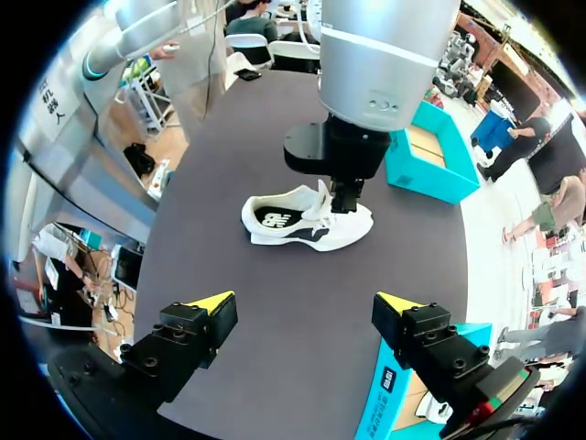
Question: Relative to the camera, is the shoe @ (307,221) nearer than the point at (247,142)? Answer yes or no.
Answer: Yes.

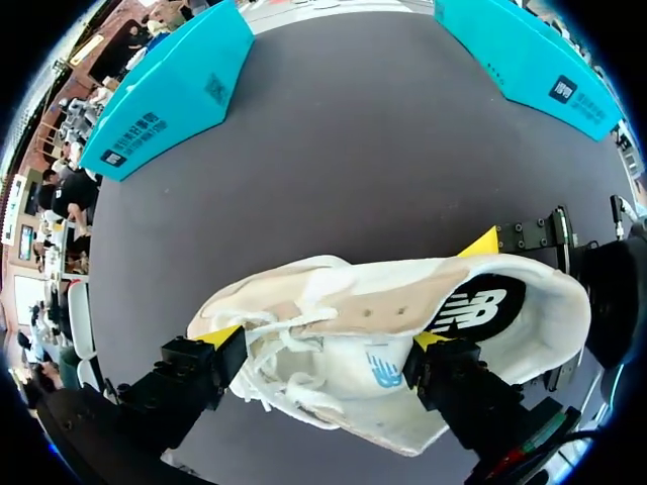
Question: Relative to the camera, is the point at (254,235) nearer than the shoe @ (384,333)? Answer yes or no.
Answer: No.

